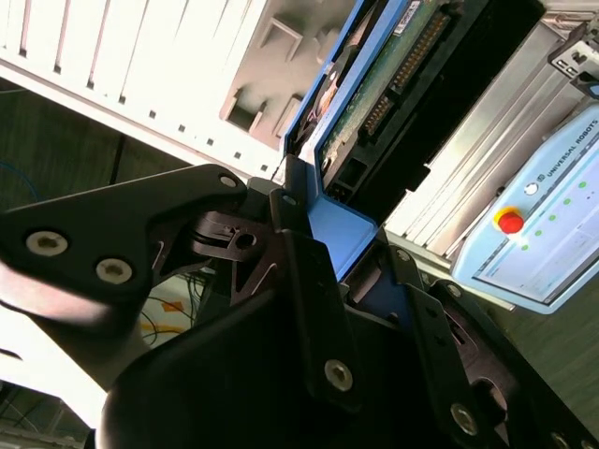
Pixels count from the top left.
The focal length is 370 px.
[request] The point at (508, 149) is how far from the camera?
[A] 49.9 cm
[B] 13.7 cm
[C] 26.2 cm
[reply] [A] 49.9 cm
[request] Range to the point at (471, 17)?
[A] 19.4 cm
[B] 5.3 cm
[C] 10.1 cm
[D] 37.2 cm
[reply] [C] 10.1 cm
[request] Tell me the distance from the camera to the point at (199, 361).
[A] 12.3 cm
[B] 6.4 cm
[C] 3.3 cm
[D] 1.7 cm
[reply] [B] 6.4 cm
